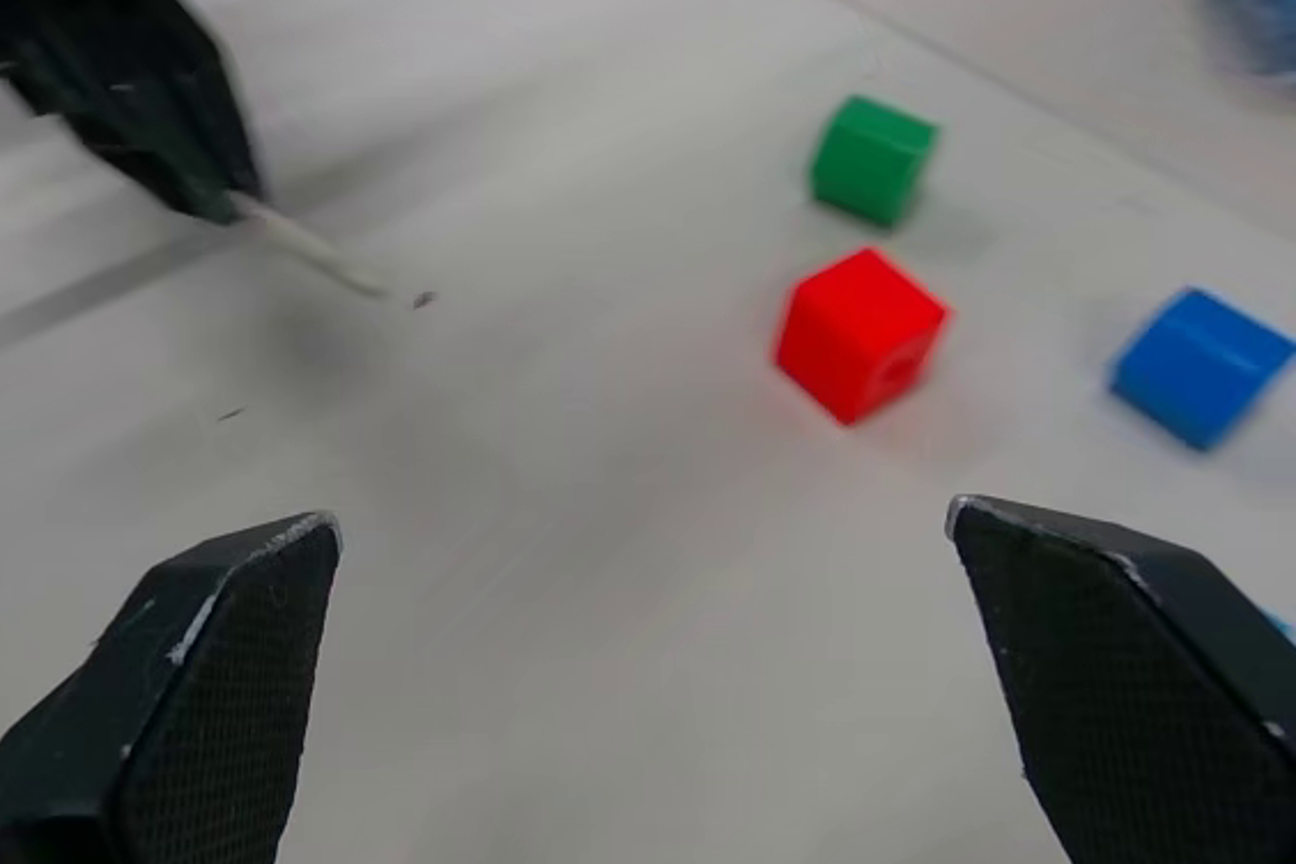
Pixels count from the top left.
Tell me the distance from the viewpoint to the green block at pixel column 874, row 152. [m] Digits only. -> 0.265
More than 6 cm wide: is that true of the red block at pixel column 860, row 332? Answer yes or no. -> No.
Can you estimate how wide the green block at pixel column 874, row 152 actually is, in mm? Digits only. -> 30
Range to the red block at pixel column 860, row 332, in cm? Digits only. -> 21.9
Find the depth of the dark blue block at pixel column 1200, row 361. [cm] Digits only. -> 21.8
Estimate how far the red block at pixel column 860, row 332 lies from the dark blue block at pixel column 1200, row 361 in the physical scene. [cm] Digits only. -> 8.4
